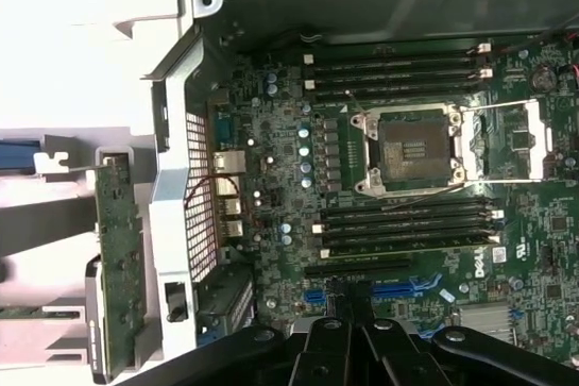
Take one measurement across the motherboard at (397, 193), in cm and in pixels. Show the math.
True span ≈ 23.3 cm
Edges: (389, 43), (404, 319)
Span in the image = sqrt((404 - 389)^2 + (319 - 43)^2) = 276 px
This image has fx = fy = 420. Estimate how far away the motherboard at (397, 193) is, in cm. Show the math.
Depth = focal length * true span / span in the image = 420 * 23.3 / 276 = 35.5 cm
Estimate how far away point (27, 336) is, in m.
0.364
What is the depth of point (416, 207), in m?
0.351
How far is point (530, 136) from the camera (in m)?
0.315
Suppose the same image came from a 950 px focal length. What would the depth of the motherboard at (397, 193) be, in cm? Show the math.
Depth = focal length * true span / span in the image = 950 * 23.3 / 276 = 80.2 cm
